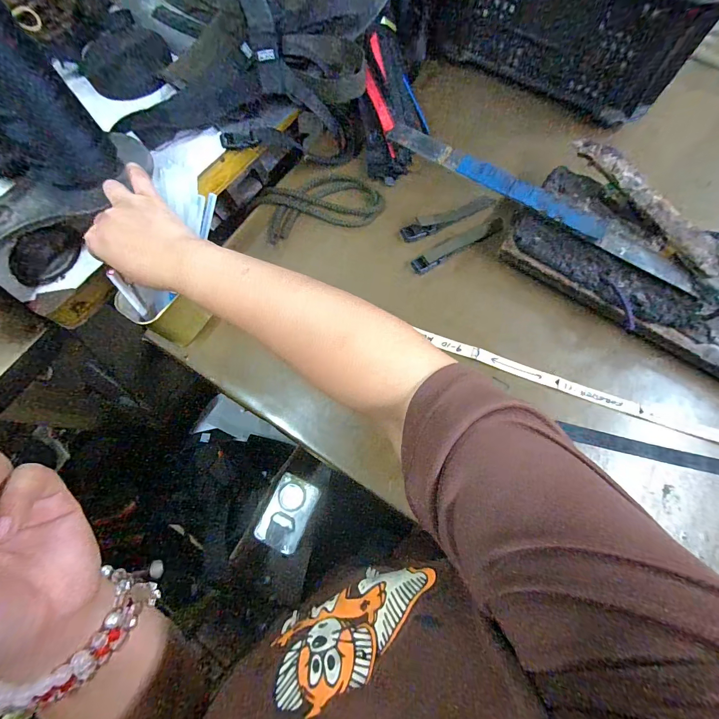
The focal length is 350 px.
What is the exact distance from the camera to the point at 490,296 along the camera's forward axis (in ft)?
1.460

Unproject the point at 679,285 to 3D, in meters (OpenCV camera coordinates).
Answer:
(0.359, -0.083, 0.388)

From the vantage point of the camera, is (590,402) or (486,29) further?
(486,29)

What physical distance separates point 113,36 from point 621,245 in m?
0.741

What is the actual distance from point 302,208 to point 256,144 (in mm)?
95

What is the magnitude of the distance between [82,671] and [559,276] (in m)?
0.535

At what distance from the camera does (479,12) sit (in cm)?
49.9

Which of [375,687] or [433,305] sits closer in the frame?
[375,687]

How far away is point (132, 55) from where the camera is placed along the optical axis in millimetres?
493

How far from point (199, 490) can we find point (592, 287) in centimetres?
86.0

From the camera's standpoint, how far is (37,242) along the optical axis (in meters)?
0.376

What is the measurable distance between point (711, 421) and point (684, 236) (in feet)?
0.701

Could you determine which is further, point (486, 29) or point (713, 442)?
point (486, 29)

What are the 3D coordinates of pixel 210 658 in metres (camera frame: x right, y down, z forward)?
(-0.272, 0.546, 0.630)

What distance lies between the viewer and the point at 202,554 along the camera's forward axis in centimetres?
74.5

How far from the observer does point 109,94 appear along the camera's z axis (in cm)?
48.7

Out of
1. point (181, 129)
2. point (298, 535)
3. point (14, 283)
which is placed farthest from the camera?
point (298, 535)

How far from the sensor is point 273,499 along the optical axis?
0.809 meters

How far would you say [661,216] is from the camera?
0.399 meters

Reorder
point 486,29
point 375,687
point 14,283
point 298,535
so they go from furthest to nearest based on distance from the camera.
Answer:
1. point 298,535
2. point 486,29
3. point 14,283
4. point 375,687

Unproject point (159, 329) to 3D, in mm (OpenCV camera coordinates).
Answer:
(-236, -35, 406)

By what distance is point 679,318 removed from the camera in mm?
395

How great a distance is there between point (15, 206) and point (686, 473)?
2.502 feet
